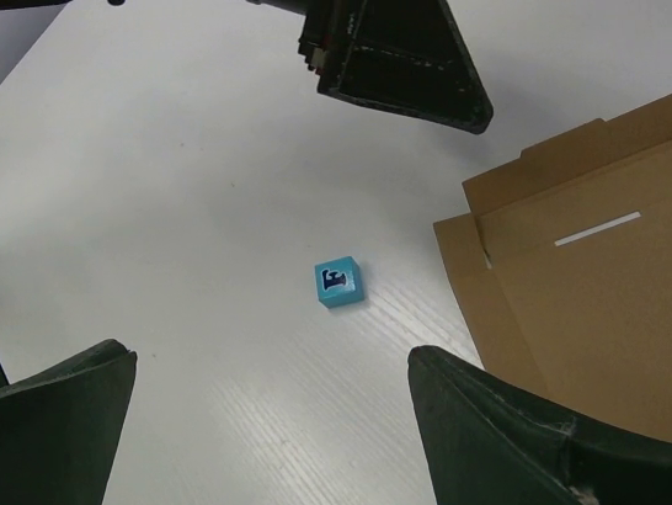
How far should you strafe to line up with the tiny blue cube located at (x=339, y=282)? 4.6 cm to the right
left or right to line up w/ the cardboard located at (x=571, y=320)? right
